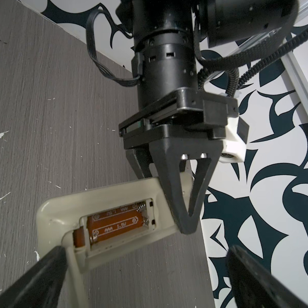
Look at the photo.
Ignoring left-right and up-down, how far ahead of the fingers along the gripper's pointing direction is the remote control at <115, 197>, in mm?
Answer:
The forward offset of the remote control at <115, 197> from the gripper's fingertips along the approach axis is 37 mm.
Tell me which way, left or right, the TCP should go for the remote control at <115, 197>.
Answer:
To line up with the remote control at <115, 197>, the gripper must shift left.
